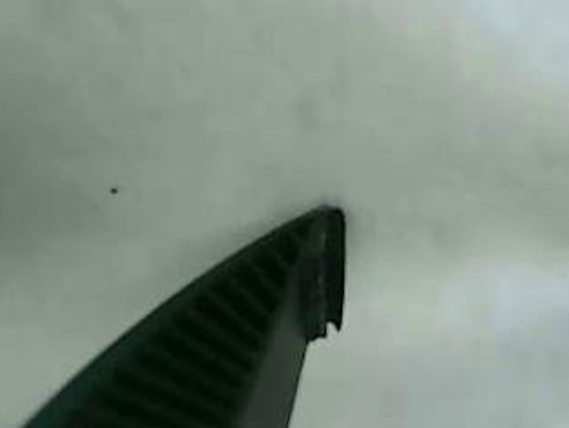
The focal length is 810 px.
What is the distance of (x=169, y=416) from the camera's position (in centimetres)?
9.3

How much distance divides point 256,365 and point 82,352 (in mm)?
45

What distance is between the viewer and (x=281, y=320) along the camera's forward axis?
0.104m

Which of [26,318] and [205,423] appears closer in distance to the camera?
[205,423]

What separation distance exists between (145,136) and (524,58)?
0.172 ft

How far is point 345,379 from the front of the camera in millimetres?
130

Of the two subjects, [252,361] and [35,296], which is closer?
[252,361]

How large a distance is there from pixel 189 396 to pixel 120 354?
0.011 meters

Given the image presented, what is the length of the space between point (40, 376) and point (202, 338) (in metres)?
0.046

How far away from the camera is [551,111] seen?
0.348ft

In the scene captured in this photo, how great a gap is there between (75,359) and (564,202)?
0.256ft

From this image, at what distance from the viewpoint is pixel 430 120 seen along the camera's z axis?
0.109 meters

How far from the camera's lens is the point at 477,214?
114 mm

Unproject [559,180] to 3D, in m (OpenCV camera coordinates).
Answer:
(0.038, -0.004, 0.110)

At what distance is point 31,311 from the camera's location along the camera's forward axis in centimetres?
13.0

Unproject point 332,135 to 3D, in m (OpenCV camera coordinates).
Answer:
(0.006, -0.011, 0.112)

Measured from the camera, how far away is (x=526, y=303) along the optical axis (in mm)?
120

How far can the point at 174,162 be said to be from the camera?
116mm

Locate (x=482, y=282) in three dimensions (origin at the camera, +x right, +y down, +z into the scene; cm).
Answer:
(2.9, 1.0, 11.9)
